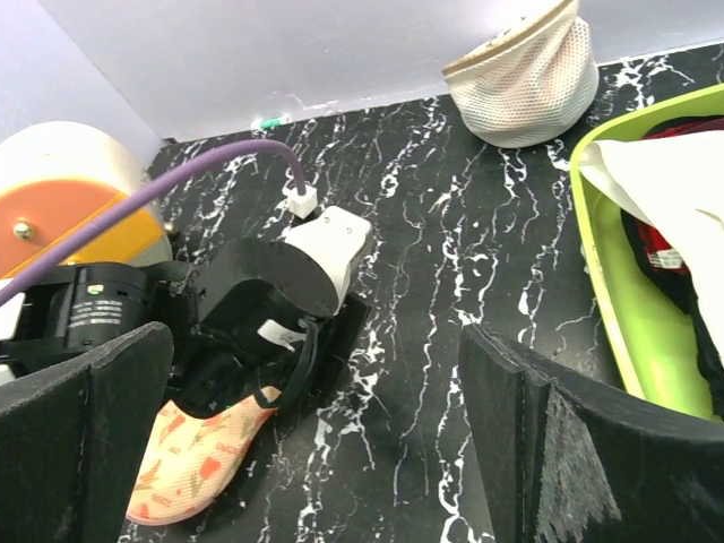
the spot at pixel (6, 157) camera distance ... 23.1 in
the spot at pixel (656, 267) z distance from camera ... 15.9 in
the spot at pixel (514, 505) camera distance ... 4.2 in
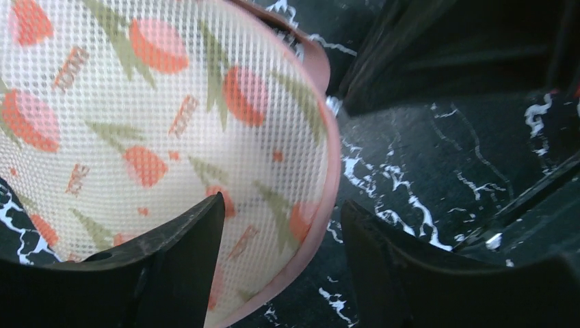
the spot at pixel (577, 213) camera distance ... 9.3 in
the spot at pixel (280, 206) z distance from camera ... 6.1 in
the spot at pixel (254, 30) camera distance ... 5.5 in
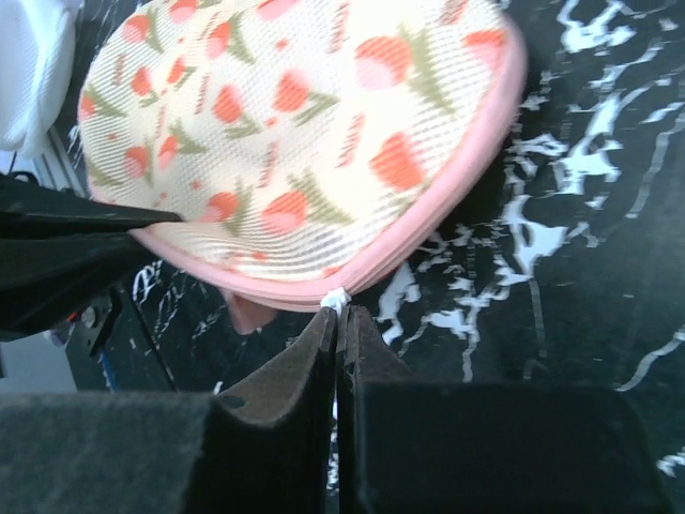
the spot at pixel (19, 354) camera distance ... 22.9 in
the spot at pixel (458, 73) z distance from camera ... 6.5 in
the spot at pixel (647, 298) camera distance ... 6.1 in
